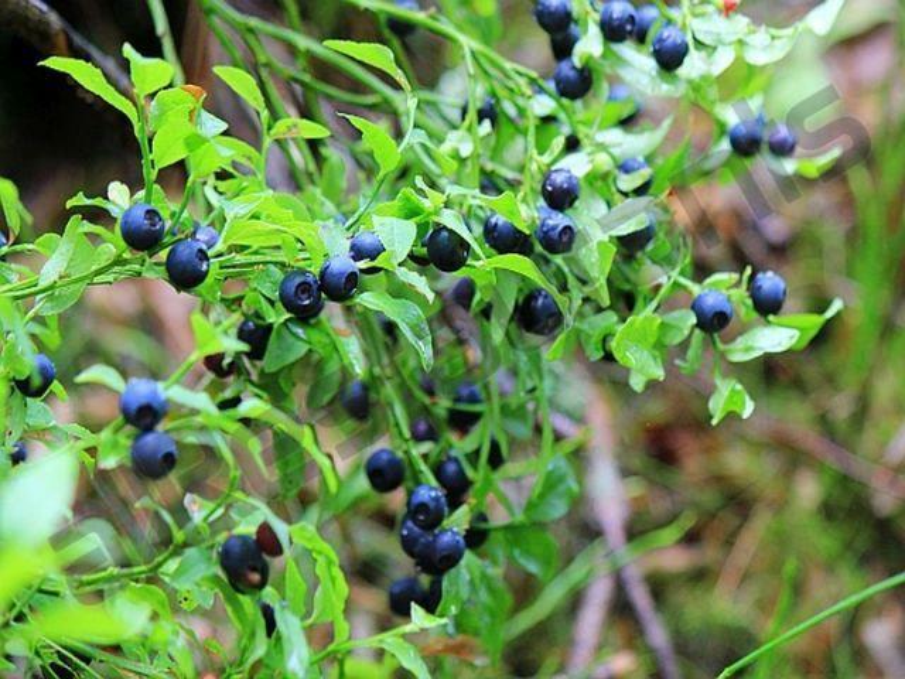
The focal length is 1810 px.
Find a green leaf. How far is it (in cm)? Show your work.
Position in the image: (94, 84)
Endpoints: (51, 57), (137, 115)
Size in the image = sqrt((137 - 51)^2 + (115 - 57)^2) = 104 px
Actual size: about 1.5 cm
Depth = focal length * actual size / size in the image = 1810 * 1.5 / 104 = 26.1 cm
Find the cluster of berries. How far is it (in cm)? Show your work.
Position in the image: (723, 307)
Endpoints: (695, 317), (785, 286)
Size in the image = sqrt((785 - 695)^2 + (317 - 286)^2) = 95 px
Actual size: about 1.6 cm
Depth = focal length * actual size / size in the image = 1810 * 1.6 / 95 = 30.5 cm
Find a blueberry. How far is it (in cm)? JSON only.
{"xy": [243, 563], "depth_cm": 28.4}
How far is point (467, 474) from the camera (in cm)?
31.9
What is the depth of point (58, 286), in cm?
25.6
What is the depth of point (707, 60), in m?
0.321
